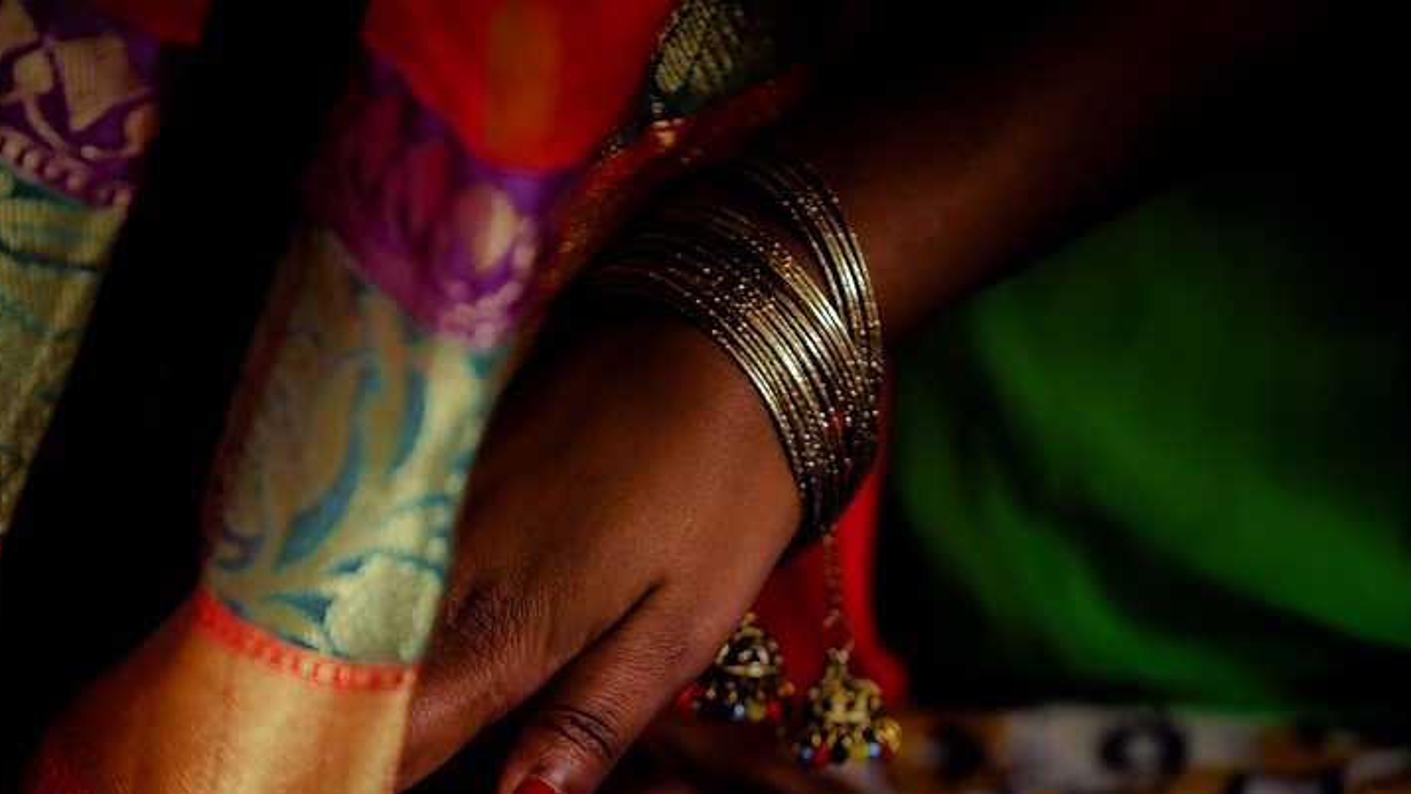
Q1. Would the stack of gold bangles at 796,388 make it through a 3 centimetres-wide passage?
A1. no

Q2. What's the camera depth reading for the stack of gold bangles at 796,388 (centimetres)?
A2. 54.9

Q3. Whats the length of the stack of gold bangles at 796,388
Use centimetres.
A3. 12.5

